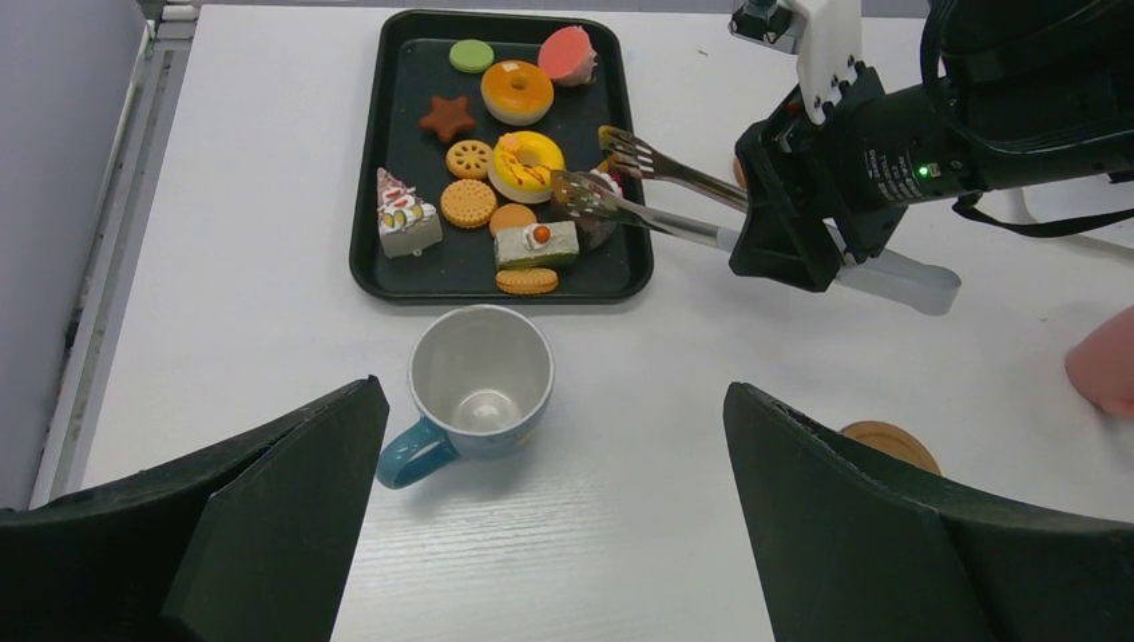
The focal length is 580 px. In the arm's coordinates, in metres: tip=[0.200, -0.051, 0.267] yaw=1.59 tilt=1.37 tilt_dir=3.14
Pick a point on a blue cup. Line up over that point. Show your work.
Blue cup: at (482, 367)
Where the gripper would land: (529, 538)
Gap right in the picture ≈ -0.038 m
Gap up in the picture ≈ 0.102 m
Picture right, in the arm's axes = (cos(yaw), sin(yaw)) = (cos(1.59), sin(1.59)) = (-0.019, 1.000)
Picture up, in the arm's axes = (-sin(yaw), cos(yaw)) = (-1.000, -0.019)
Move = gap right × picture right + gap up × picture up = -0.038 × (-0.019, 1.000) + 0.102 × (-1.000, -0.019) = (-0.101, -0.040) m
Goal = tip + move = (0.200, -0.051) + (-0.101, -0.040) = (0.099, -0.091) m
Length of the move = √((-0.101)² + (-0.040)²) = 0.109 m
Lined up before the move (within 0.02 m)? 0.109 ≥ 0.02, so no
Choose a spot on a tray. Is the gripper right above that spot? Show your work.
Tray: at (447, 274)
Where the gripper would land: (529, 538)
Gap right in the picture ≈ -0.076 m
Gap up in the picture ≈ 0.200 m
Picture right, in the arm's axes = (cos(yaw), sin(yaw)) = (cos(1.59), sin(1.59)) = (-0.019, 1.000)
Picture up, in the arm's axes = (-sin(yaw), cos(yaw)) = (-1.000, -0.019)
Move = gap right × picture right + gap up × picture up = -0.076 × (-0.019, 1.000) + 0.200 × (-1.000, -0.019) = (-0.199, -0.080) m
Goal = tip + move = (0.200, -0.051) + (-0.199, -0.080) = (0.001, -0.131) m
Length of the move = √((-0.199)² + (-0.080)²) = 0.214 m
Lined up (within 0.02 m)? 0.214 ≥ 0.02, so no
